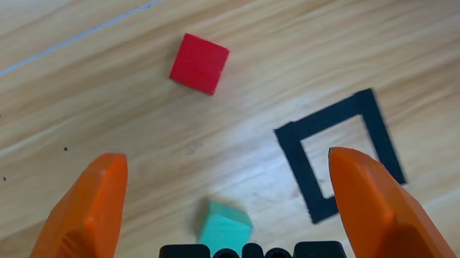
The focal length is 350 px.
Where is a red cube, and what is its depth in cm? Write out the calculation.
Location: (198, 63)
Edge pixels: (188, 87), (206, 40)
Size in the image = √((206 - 188)² + (87 - 40)²) = 50 px
True size ≈ 4.1 cm
Depth = focal length · true size / size in the image = 350 · 4.1 / 50 = 28.7 cm
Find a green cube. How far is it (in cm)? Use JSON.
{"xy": [224, 226], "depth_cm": 30.2}
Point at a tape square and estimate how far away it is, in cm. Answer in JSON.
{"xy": [329, 116], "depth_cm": 33.5}
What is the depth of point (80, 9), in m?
0.32
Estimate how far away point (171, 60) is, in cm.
32.7
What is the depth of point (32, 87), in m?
0.33
